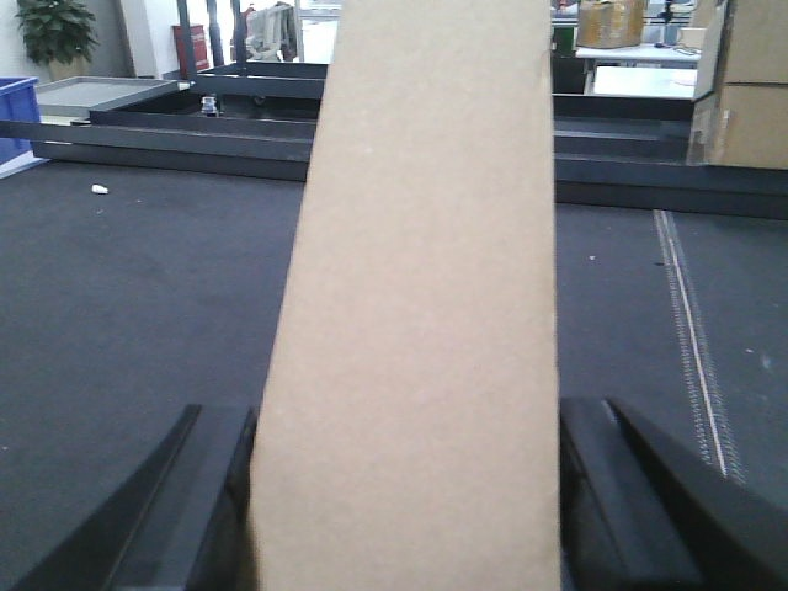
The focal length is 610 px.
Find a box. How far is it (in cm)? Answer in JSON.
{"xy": [740, 126], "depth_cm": 92.0}
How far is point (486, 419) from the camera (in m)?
0.088
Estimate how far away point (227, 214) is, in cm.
104.6
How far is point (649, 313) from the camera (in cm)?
73.4
